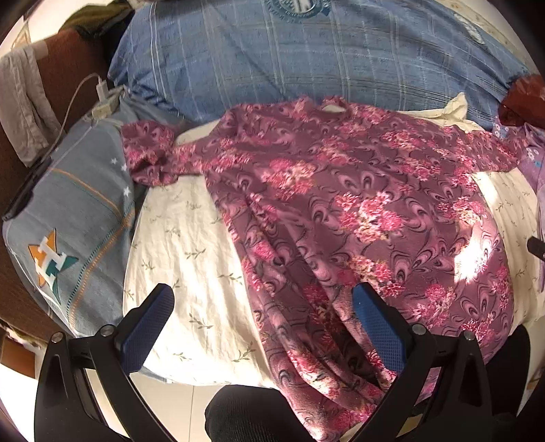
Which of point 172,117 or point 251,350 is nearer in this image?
point 251,350

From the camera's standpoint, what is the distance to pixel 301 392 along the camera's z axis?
0.12 m

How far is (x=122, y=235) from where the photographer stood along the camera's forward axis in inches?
10.44

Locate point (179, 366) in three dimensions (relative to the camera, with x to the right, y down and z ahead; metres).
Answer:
(-0.093, 0.147, 0.160)

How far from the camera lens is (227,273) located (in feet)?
0.69

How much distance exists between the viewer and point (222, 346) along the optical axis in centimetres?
16.6

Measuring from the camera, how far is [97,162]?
29.0cm

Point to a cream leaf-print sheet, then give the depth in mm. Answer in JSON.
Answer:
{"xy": [191, 253], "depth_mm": 236}

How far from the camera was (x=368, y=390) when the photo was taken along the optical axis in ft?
0.36

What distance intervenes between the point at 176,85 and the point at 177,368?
0.52 m

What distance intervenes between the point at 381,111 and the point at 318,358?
0.41m

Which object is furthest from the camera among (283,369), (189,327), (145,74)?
(145,74)

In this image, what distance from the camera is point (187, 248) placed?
240 mm

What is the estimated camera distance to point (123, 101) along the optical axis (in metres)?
0.37

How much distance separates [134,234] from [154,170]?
11.7 centimetres

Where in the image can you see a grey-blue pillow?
(67, 232)

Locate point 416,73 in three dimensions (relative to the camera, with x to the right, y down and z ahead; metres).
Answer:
(0.330, -0.335, 0.301)

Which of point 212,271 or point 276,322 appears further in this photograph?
point 212,271

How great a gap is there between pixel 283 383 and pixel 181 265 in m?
0.17
